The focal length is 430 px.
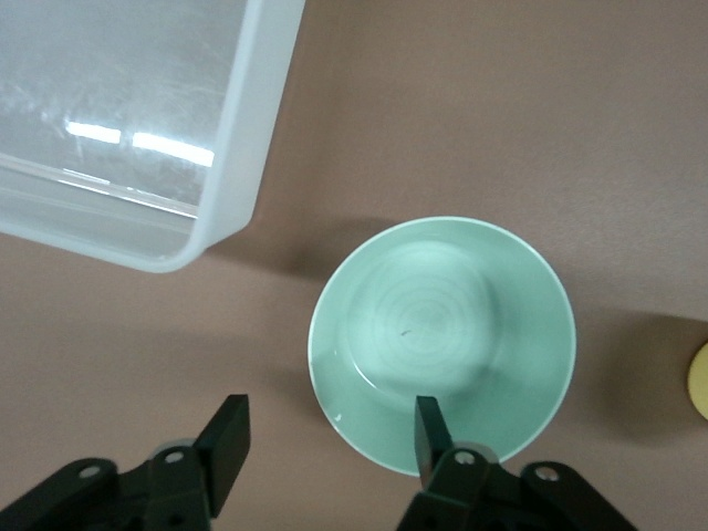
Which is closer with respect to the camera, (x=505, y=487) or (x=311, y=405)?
(x=505, y=487)

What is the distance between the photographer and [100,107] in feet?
0.703

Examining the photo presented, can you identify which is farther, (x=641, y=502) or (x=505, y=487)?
(x=641, y=502)

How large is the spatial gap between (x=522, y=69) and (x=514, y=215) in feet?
0.245

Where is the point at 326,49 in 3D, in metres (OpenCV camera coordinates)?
(-0.015, -0.112, 0.215)

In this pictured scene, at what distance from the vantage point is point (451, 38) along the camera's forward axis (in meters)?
0.216

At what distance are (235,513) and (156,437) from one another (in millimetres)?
63

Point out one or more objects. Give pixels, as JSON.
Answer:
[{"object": "yellow cup", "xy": [699, 382]}]

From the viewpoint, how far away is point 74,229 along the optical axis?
0.143 metres

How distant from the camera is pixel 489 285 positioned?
23.0 centimetres

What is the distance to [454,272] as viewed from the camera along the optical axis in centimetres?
22.9

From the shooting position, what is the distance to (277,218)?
0.737 feet

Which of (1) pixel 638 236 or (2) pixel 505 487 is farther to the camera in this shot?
(1) pixel 638 236

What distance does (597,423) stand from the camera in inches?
9.57

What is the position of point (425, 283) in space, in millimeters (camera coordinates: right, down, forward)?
(36, 7, 230)

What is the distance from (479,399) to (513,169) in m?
0.124

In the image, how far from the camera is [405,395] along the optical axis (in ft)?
0.779

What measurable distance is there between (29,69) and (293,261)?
161mm
